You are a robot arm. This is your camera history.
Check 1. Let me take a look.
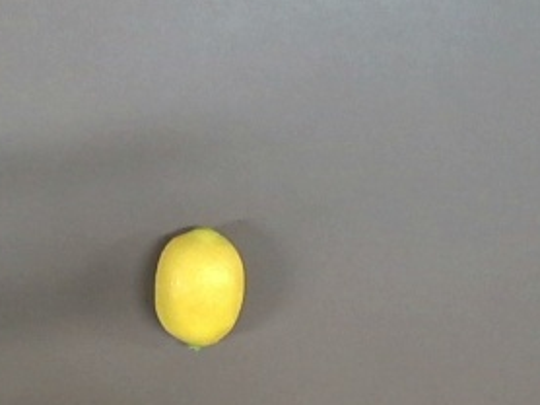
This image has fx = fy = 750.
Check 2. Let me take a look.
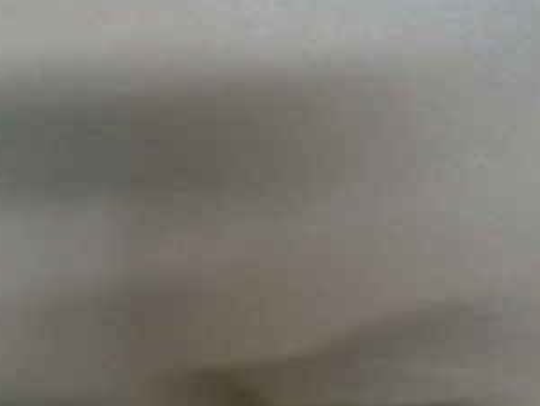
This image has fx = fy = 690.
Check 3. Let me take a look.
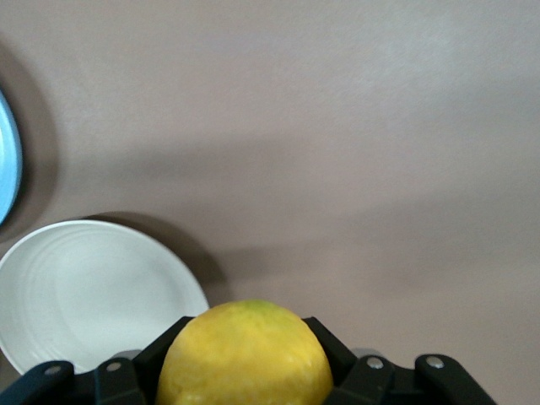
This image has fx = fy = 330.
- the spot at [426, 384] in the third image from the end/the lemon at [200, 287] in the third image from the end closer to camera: lemon at [200, 287] in the third image from the end
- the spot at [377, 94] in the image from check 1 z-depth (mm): 547
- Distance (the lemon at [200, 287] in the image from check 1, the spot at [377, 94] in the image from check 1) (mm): 186
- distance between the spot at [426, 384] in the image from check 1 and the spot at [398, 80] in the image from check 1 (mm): 235
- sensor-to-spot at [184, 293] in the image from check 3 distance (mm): 298
